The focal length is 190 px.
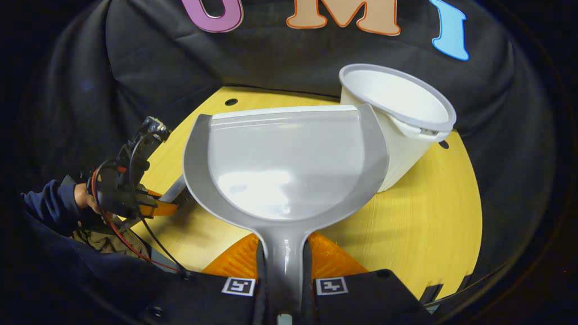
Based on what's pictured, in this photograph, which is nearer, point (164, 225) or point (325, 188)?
point (325, 188)

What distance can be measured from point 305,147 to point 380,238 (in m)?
0.290

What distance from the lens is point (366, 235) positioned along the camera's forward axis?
0.314 metres

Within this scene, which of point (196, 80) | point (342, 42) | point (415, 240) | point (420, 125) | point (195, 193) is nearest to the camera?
point (195, 193)

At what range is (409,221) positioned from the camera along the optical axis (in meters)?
0.323

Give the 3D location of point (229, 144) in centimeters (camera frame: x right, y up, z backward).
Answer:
(-6.5, 2.2, -18.7)

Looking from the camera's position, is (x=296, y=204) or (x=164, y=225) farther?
(x=164, y=225)

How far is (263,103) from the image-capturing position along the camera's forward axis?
62.1cm

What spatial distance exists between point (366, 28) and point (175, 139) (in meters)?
0.759

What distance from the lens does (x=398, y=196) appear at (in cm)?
36.7

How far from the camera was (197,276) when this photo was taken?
0.210ft

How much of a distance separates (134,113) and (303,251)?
0.773 m

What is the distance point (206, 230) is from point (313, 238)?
30.5cm

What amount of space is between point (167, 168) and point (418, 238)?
689mm

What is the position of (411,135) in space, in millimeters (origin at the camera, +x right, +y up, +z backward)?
(168, 40, -203)

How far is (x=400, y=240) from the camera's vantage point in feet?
0.972

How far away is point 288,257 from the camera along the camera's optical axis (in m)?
0.101

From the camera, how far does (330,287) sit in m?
0.064

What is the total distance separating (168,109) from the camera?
1.998 feet

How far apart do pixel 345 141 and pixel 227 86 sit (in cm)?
74.8

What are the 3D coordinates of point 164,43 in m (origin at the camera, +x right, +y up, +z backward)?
(-0.482, 0.518, -0.415)

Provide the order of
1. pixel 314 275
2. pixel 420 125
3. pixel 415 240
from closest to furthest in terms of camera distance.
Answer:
pixel 314 275
pixel 420 125
pixel 415 240

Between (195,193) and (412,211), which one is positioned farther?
(412,211)
